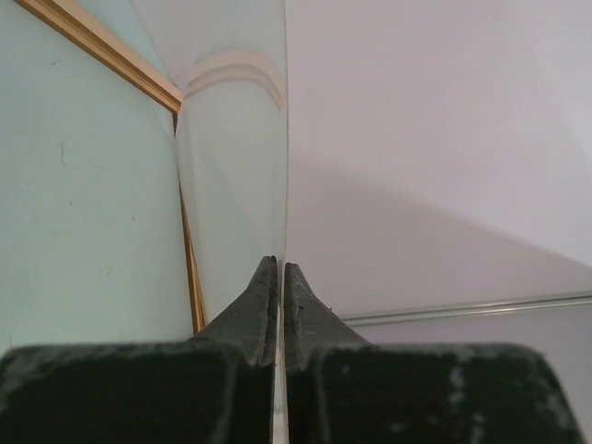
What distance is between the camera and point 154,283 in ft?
1.34

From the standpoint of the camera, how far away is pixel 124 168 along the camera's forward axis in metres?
0.38

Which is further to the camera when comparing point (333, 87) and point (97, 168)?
point (333, 87)

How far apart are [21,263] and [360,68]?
0.42 metres

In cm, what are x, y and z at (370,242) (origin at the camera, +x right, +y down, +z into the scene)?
(15.3, 4.3, 82.2)

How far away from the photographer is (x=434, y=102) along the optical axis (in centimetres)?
54.2

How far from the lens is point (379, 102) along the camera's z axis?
0.54 m

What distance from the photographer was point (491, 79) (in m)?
0.51

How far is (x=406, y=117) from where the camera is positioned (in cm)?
56.3

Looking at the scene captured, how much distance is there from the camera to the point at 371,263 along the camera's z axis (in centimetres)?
88.7

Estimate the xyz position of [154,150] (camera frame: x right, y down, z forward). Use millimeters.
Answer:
(-160, -81, 448)

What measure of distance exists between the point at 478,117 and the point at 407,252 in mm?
361

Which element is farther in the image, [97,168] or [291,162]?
[291,162]

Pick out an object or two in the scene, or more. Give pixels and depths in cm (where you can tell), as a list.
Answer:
- frame rail (103, 46): 35.9 cm
- thin clear sheet (233, 184)

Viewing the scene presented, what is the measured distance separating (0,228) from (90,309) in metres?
0.10

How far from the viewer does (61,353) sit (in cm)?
3.3

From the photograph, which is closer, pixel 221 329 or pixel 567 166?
pixel 221 329

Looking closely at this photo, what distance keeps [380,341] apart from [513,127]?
0.70 meters
